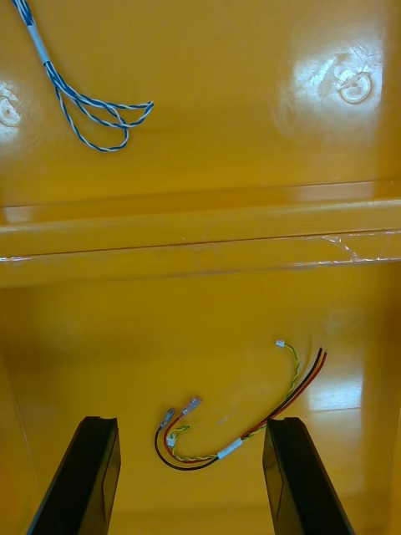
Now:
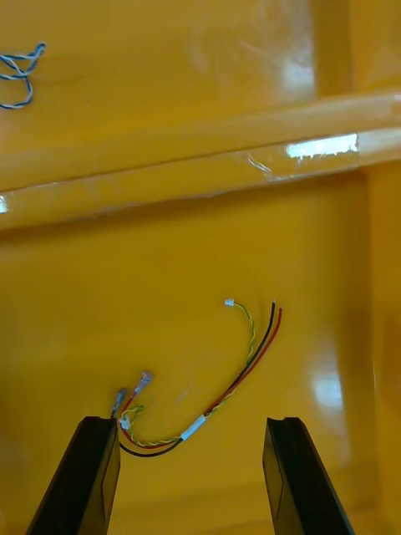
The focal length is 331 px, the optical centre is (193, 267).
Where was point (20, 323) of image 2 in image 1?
[86, 343]
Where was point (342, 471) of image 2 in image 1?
[358, 499]
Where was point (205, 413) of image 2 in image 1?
[242, 437]
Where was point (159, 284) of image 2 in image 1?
[219, 321]
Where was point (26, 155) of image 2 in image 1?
[144, 221]
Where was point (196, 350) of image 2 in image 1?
[243, 382]
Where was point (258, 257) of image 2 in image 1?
[312, 306]
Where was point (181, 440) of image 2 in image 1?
[217, 459]
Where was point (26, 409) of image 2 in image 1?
[80, 418]
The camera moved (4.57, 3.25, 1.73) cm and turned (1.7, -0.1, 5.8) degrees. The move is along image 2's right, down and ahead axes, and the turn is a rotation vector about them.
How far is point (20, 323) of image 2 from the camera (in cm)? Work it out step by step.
Same point in image 1: (86, 343)
Lens distortion: small
With the camera's turn undone = (86, 343) rotated by (-1.7, 0.1, -5.8) degrees = (95, 364)
Shift in x = 95 − 20 = 75 px
Pixels from centre = 95 − 193 = -98 px
Depth = (focal length × move right − pixels from centre × move ahead) ÷ shift = (331 × 4.57 − (-98) × 1.73) ÷ 75 = (1512.67 − (-169.54)) ÷ 75 = 1682.21 ÷ 75 = 22.4 cm
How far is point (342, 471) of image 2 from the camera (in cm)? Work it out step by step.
Same point in image 1: (358, 499)
Lens distortion: small
With the camera's turn undone = (358, 499) rotated by (-1.7, 0.1, -5.8) degrees = (386, 496)
Shift in x = 386 − 342 = 44 px
Pixels from centre = 386 − 193 = 193 px
Depth = (focal length × move right − pixels from centre × move ahead) ÷ shift = (331 × 4.57 − 193 × 1.73) ÷ 44 = (1512.67 − 333.89) ÷ 44 = 1178.78 ÷ 44 = 26.8 cm
